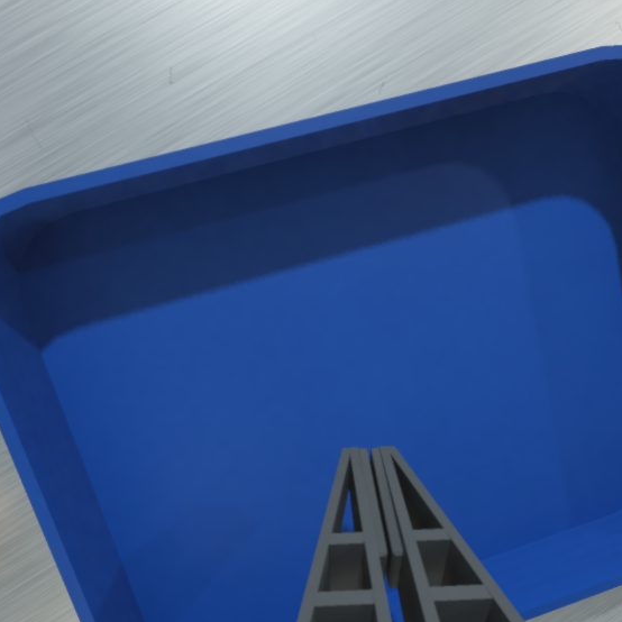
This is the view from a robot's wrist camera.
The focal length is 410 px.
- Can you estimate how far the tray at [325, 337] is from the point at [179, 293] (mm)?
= 41
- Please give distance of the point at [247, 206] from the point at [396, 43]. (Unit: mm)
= 59
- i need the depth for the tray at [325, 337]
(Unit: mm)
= 115
